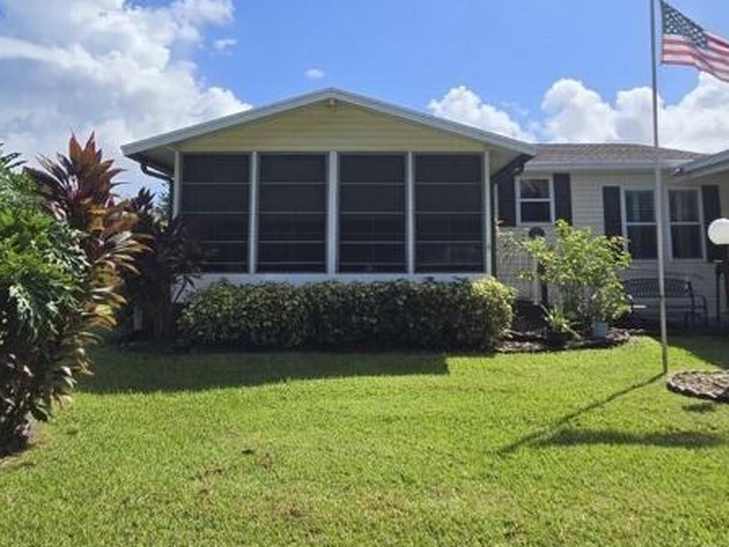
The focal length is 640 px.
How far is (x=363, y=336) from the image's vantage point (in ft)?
32.7

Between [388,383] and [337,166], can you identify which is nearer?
[388,383]

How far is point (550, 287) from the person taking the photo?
1164cm

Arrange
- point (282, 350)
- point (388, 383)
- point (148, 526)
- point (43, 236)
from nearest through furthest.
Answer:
point (148, 526), point (43, 236), point (388, 383), point (282, 350)

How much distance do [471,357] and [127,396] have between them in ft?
15.1

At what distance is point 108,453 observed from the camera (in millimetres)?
5280

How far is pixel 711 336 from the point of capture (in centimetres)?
1109

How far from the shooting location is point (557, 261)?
413 inches

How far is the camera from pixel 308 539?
3.70m

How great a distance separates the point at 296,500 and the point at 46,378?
2425 millimetres

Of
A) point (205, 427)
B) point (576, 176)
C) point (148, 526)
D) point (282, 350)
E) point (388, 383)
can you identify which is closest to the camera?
point (148, 526)

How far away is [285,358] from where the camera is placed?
9.06 metres

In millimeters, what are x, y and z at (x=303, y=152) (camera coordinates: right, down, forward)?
(-1031, -2081, 10706)

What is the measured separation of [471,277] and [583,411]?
4.66 meters

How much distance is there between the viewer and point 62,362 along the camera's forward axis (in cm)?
539

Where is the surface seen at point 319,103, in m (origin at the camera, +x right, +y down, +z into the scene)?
(-0.73, -2.80, 10.25)

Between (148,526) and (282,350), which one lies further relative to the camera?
(282,350)

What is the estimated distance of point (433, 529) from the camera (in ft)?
12.4

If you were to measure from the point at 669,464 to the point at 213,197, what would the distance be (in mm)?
8133

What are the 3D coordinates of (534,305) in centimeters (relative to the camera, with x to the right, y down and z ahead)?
(335, 56, 1282)

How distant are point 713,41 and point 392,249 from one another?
565cm

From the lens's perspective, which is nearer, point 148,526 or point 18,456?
point 148,526

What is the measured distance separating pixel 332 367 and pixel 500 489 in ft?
14.5
